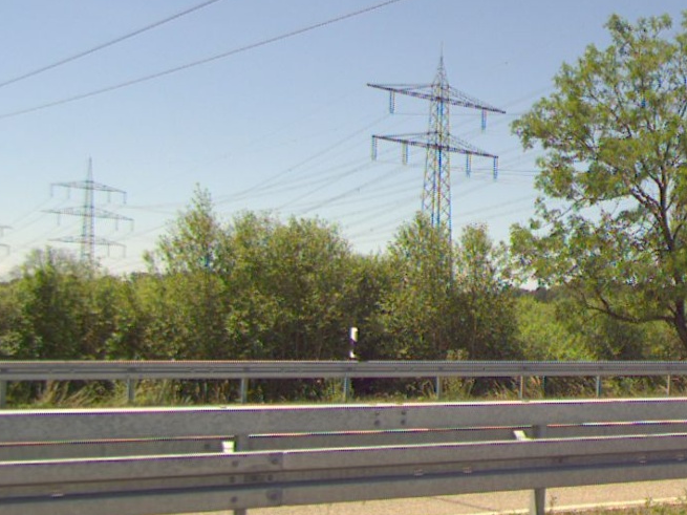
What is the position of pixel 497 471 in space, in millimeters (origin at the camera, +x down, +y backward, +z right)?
(1298, -6423, 961)

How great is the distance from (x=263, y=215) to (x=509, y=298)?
786 centimetres

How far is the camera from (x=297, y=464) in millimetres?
6061

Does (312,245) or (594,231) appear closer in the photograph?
(312,245)

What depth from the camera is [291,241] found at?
29420 millimetres

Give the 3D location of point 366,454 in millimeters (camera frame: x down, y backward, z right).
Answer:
(1126, -6194, 142)

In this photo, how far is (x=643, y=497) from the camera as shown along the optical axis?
809 centimetres

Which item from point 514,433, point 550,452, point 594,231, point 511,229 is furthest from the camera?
point 511,229

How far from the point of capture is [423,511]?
297 inches

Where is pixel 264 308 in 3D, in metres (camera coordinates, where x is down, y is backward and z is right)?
(1.31, -27.77, -1.92)

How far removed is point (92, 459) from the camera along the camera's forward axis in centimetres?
573

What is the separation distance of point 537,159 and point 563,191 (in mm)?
1391

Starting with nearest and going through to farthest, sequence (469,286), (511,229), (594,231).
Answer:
(469,286) → (594,231) → (511,229)

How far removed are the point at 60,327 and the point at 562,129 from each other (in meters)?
16.7

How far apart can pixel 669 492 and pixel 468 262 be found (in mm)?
21026

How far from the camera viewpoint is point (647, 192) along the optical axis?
3359cm

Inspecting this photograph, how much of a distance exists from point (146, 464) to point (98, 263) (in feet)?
78.1

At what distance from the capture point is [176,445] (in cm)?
648

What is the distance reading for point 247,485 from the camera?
599 cm

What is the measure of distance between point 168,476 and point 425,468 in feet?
4.90

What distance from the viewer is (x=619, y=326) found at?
35772 mm

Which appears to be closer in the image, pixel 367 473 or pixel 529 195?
pixel 367 473

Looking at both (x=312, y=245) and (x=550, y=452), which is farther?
(x=312, y=245)
